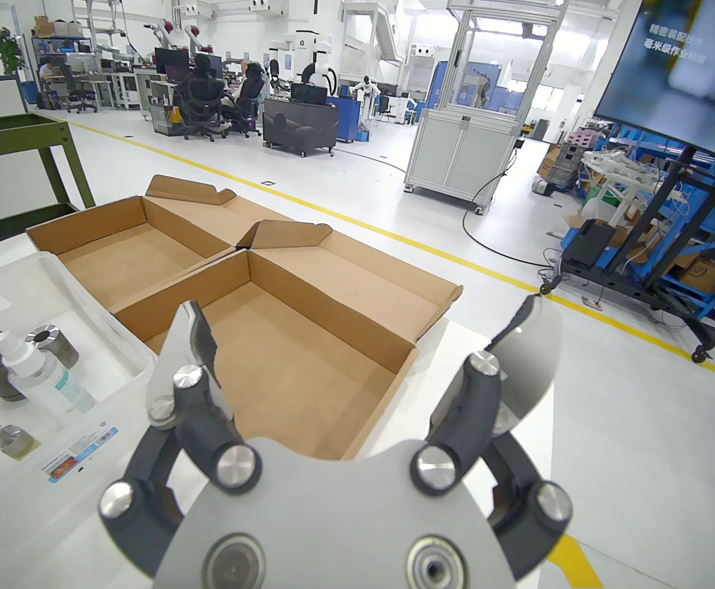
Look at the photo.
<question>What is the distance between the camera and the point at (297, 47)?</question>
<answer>139.5 inches</answer>
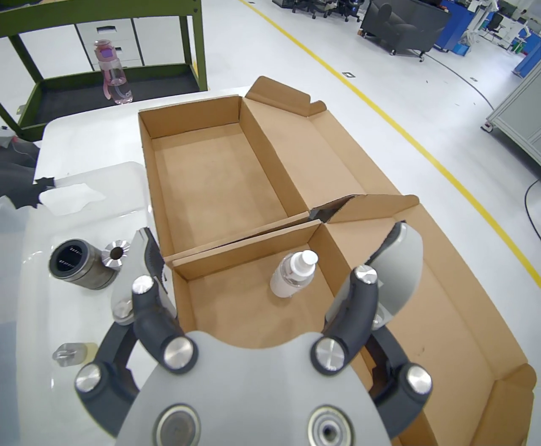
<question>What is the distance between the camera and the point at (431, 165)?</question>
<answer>58.2 inches</answer>
